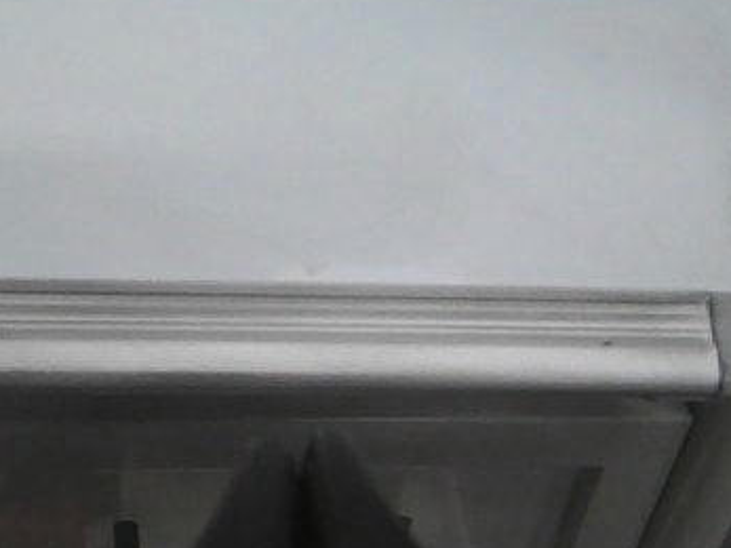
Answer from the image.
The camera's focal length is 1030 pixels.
Operator: Please tell me the depth of the surface at (22, 89) as seen from the camera. Use cm. Roughly is fine. Use a full sentence.
Robot: Relative to the camera, the surface at (22, 89) sits at a depth of 19 cm.
Operator: Where along the depth axis is the rail at (154, 334), counting from the camera in cm? Roughly is fine. Use a full sentence.
Robot: Along the camera's viewing axis, the rail at (154, 334) is 19 cm out.
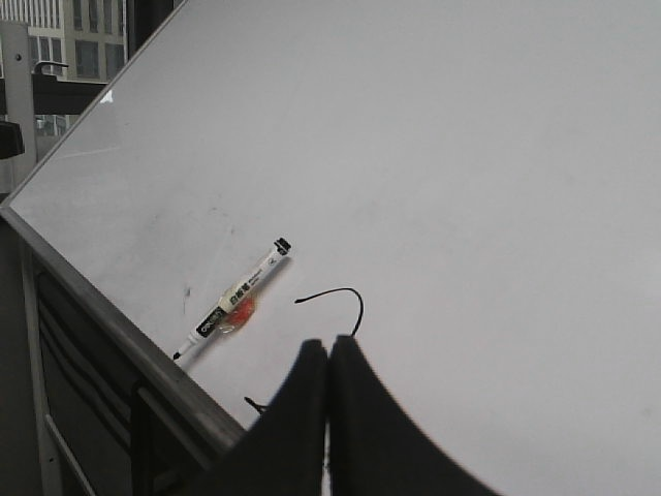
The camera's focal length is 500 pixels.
Operator: Please tell me the depth of the marker at (233, 301) as seen from the camera. Use cm. Roughly is fine. Use a full sentence.
Robot: Relative to the camera, the marker at (233, 301) sits at a depth of 43 cm.
Operator: Where along the depth axis is the surface at (232, 246), counting from the camera in cm? Roughly is fine. Use a full sentence.
Robot: Along the camera's viewing axis, the surface at (232, 246) is 50 cm out.
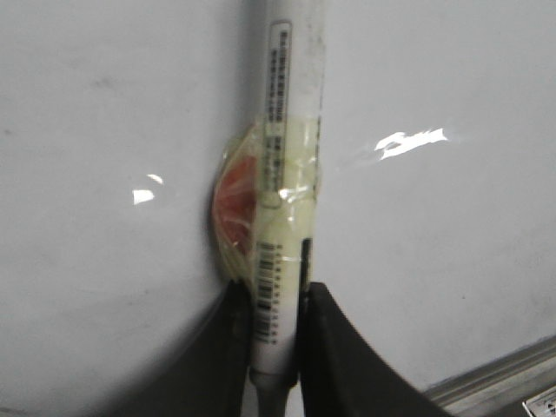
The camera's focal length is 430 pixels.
Operator: Please tell me the depth of the marker barrel at (287, 174) as seen from the camera. Use cm. Roughly is fine. Use a full sentence.
Robot: Relative to the camera, the marker barrel at (287, 174) sits at a depth of 9 cm.
Operator: Where along the depth axis is the surface at (424, 14), counting from the camera in cm? Roughly is fine. Use a full sentence.
Robot: Along the camera's viewing axis, the surface at (424, 14) is 13 cm out.
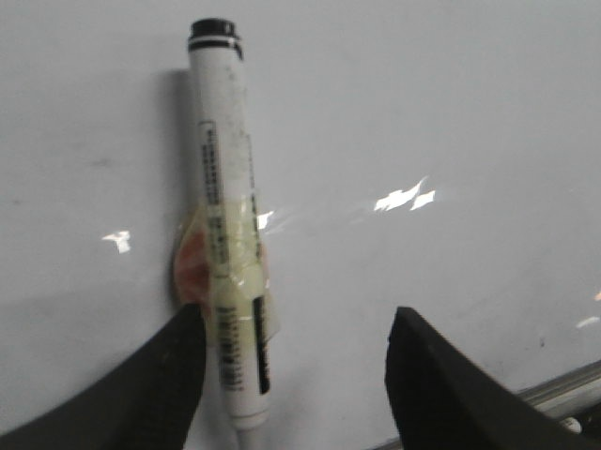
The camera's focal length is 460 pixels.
Operator: Please tell me the depth of the small orange holder at (191, 268) as seen from the camera. Use cm. Roughly is fine. Use a full sentence.
Robot: Relative to the camera, the small orange holder at (191, 268) sits at a depth of 13 cm.
Operator: Where along the depth axis is the surface at (333, 42), counting from the camera in cm? Roughly is fine. Use a full sentence.
Robot: Along the camera's viewing axis, the surface at (333, 42) is 16 cm out.
